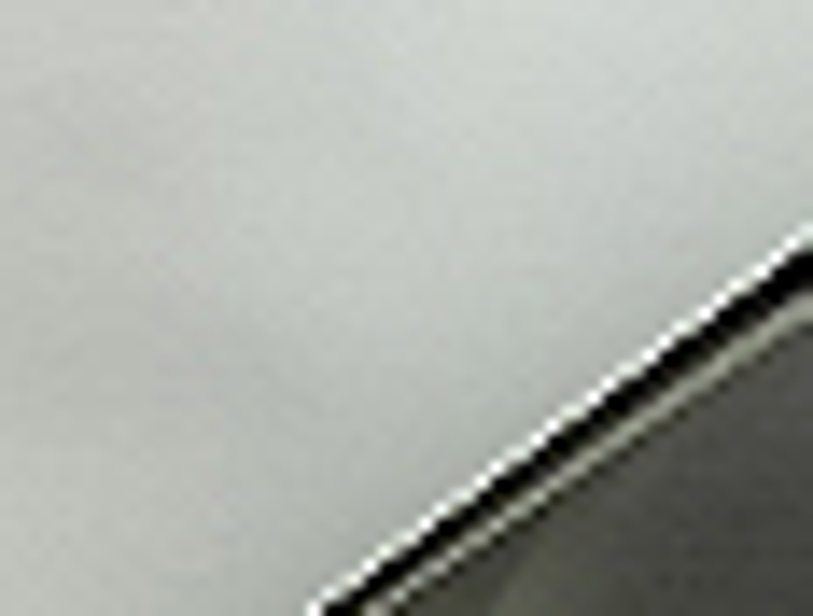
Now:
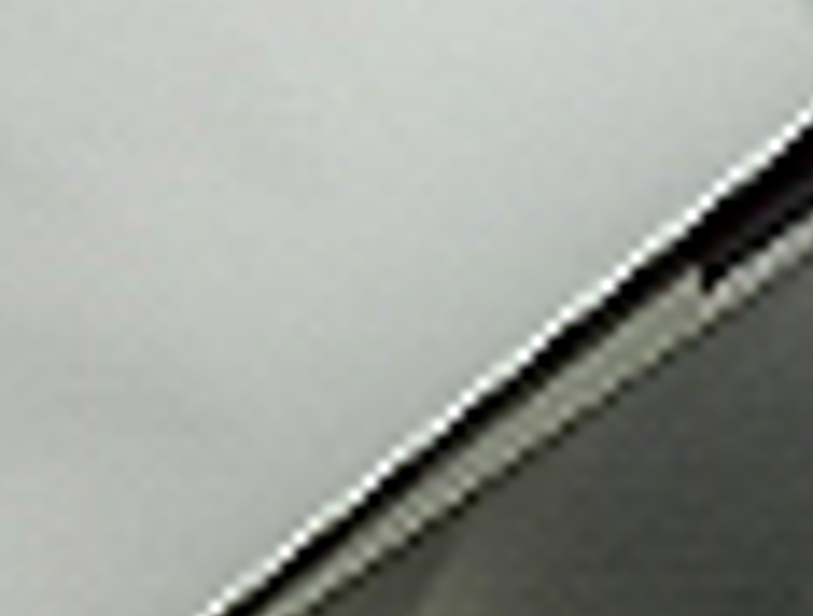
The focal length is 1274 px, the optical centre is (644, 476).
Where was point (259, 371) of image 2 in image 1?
[340, 380]
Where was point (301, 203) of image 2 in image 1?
[384, 220]
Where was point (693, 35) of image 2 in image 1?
[766, 65]
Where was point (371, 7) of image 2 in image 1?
[454, 35]
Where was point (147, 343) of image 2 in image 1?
[236, 350]
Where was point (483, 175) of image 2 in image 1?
[558, 197]
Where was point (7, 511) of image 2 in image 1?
[102, 505]
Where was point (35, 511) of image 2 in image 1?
[128, 506]
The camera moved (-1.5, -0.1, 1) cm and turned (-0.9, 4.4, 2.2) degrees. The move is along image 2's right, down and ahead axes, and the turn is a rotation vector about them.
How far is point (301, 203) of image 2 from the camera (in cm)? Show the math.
In image 1: (384, 220)
Lens distortion: small
Without the rotation = (384, 220) rotated by (0.9, -4.4, -2.2) degrees = (269, 206)
Shift in x = 269 − 301 = -32 px
Pixels from centre = 269 − 644 = -375 px
Depth = (focal length × move right − pixels from centre × move ahead) / shift = (1274 × (-1.5) − (-375) × 1) / (-32) = (-1911 − (-375)) / (-32) = -1536 / (-32) = 48.0 cm
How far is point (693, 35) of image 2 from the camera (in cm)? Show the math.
In image 1: (766, 65)
Lens distortion: small
Without the rotation = (766, 65) rotated by (0.9, -4.4, -2.2) degrees = (652, 42)
Shift in x = 652 − 693 = -41 px
Pixels from centre = 652 − 644 = 8 px
Depth = (focal length × move right − pixels from centre × move ahead) / shift = (1274 × (-1.5) − 8 × 1) / (-41) = (-1911 − 8) / (-41) = -1919 / (-41) = 46.8 cm
